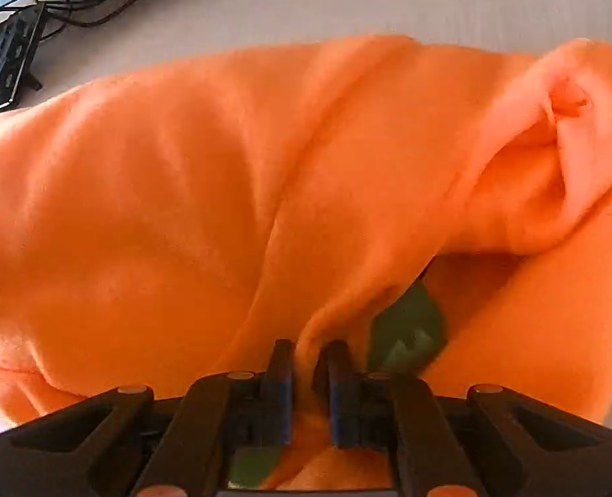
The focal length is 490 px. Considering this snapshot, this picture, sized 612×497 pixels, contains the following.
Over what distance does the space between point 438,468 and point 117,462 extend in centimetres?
4.8

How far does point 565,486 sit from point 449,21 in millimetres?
312

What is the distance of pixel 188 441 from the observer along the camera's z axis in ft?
0.226

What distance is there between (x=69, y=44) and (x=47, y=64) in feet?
0.112

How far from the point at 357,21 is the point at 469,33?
0.270 ft

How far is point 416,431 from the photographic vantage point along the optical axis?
0.073m

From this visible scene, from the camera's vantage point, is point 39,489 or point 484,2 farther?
point 484,2

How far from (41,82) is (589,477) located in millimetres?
507

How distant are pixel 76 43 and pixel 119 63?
11.6cm

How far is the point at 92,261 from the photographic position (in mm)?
152

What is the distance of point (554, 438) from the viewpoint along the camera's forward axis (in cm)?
7.1

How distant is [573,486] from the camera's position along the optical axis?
0.178 feet

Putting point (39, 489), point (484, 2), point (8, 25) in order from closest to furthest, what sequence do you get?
point (39, 489) → point (484, 2) → point (8, 25)

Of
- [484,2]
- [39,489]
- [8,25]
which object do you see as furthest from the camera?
[8,25]

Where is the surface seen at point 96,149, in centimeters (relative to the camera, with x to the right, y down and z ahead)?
(-6.8, -3.2, 14.9)

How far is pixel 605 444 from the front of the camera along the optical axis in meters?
0.062

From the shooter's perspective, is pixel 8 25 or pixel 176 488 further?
pixel 8 25

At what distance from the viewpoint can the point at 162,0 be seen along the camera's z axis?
447mm

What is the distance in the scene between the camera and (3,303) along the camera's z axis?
0.510ft

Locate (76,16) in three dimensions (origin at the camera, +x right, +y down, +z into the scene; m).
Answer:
(-0.273, -0.273, 0.493)

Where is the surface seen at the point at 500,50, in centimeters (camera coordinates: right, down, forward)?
(11.9, -12.0, 26.8)

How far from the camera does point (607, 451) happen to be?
2.37 inches
